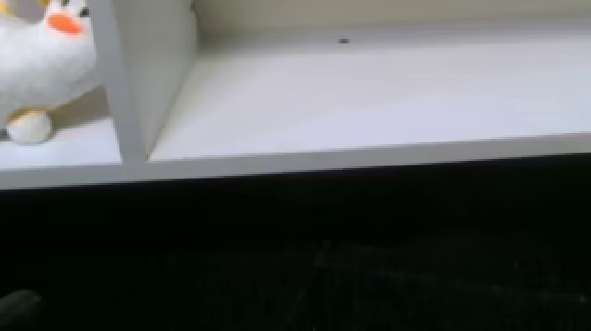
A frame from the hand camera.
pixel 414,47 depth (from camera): 432 mm.
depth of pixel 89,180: 329 mm.
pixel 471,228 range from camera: 393 mm.
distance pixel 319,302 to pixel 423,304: 58 mm.
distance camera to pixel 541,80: 369 mm.
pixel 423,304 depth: 340 mm.
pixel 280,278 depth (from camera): 370 mm.
